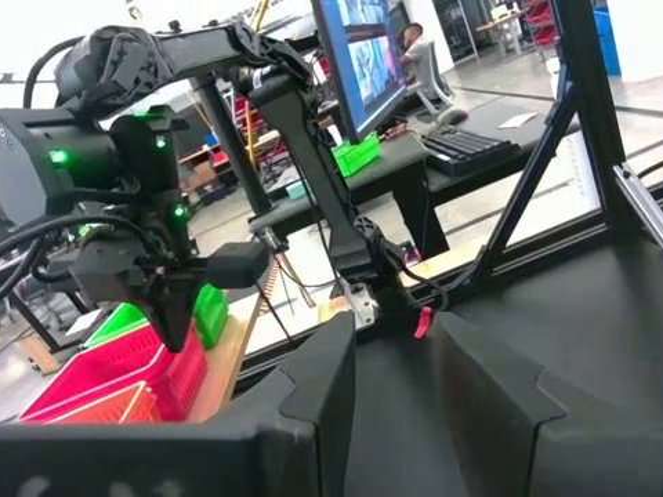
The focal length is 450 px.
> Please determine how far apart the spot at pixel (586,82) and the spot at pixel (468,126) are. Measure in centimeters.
68.8
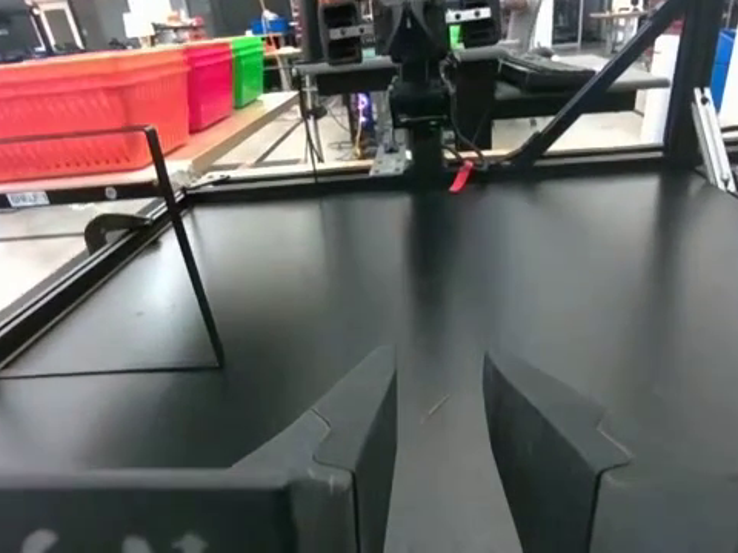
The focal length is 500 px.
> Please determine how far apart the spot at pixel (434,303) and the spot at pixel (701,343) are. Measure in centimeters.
17.9
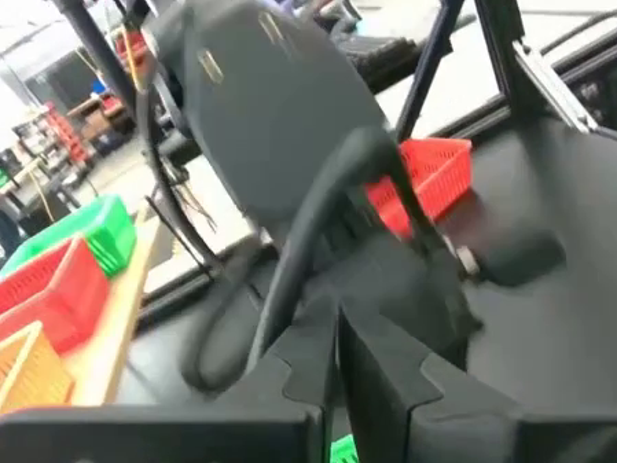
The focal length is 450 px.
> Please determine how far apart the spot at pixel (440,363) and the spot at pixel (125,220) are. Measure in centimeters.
55.1
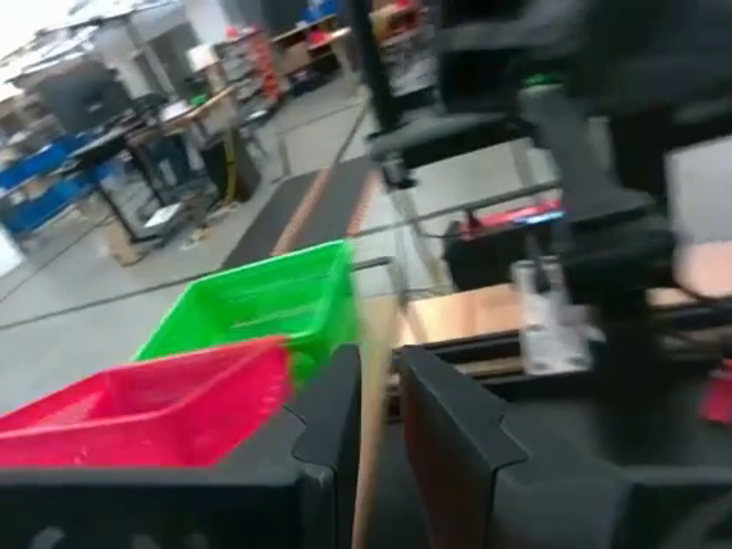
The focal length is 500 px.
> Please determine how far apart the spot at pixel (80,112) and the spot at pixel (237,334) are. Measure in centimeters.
376.1
